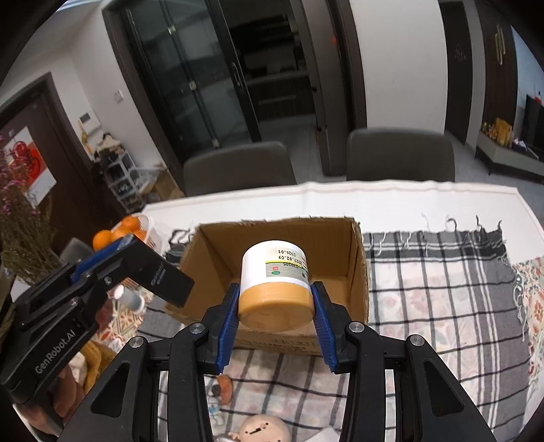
What's the camera's distance to the tan lid at (276, 307) in centimetres? Tell me briefly. Answer: I'd estimate 9.2 centimeters.
The point at (230, 274) is how far from the camera in centimetres? Tell me briefly. Answer: Maybe 39.5 centimeters.
Let me know the depth of the point at (200, 376). Report lengths in centimetres. Tell me briefly. Answer: Approximately 5.7 centimeters.
Which is farther away in this picture, the point at (148, 88) or the black-and-white checked cloth at (435, 271)? Tell me briefly. Answer: Looks like the point at (148, 88).
Is the point at (407, 174) or the point at (101, 218) the nearer one? Tell me briefly. Answer: The point at (407, 174) is in front.
is the camera less than 120 centimeters away from the point at (415, 153)
Yes or no? Answer: Yes.
Let me know the depth of the point at (158, 299). Report lengths in centimetres. Tell me briefly. Answer: I'd say 41.4 centimeters.
